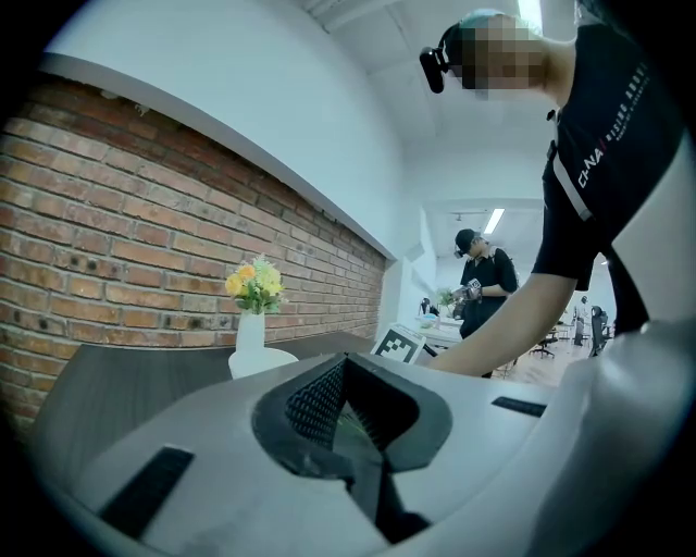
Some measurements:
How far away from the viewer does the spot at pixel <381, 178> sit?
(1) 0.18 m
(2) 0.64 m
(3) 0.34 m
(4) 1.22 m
4
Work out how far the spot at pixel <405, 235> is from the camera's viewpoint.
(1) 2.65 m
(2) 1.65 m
2
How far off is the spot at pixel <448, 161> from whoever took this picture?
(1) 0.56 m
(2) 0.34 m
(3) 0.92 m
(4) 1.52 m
4
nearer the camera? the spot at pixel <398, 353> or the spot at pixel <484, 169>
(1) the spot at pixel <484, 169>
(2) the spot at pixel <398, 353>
2
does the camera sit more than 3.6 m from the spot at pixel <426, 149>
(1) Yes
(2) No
2
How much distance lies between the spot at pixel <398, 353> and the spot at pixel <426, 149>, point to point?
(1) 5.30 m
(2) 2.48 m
2
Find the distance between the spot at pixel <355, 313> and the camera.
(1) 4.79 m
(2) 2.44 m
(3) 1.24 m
3
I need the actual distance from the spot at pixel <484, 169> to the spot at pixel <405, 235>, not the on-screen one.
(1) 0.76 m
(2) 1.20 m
2
